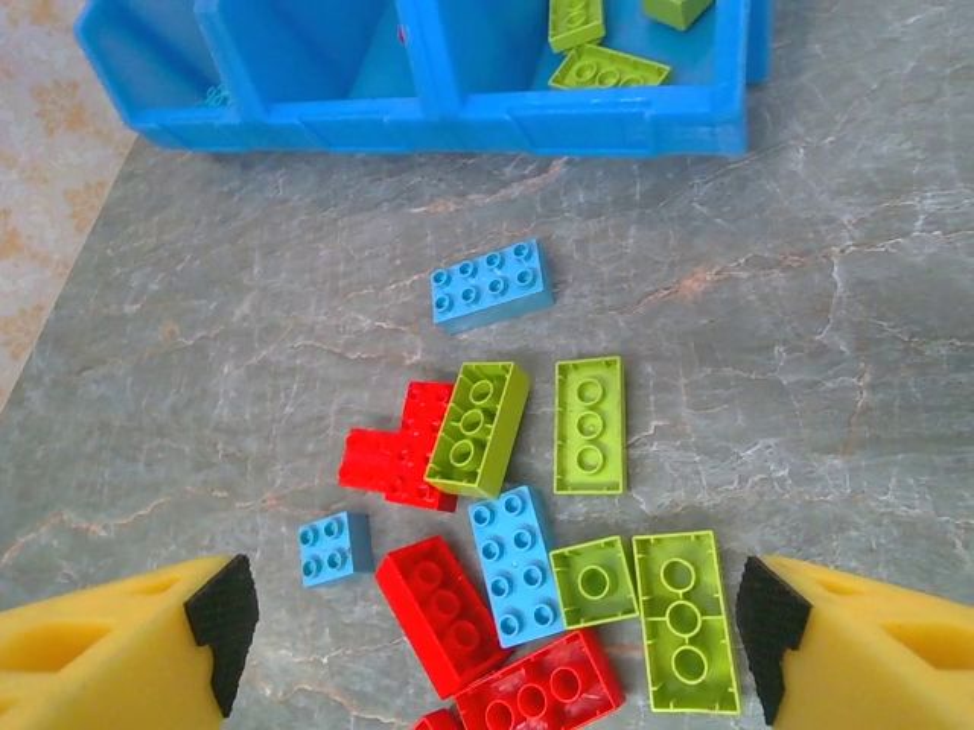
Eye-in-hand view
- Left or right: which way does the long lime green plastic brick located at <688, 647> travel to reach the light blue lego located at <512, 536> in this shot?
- left
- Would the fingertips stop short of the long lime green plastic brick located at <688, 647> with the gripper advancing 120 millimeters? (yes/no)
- no
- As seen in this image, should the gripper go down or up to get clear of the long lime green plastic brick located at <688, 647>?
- up
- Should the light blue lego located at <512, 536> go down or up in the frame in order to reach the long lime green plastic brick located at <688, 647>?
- down
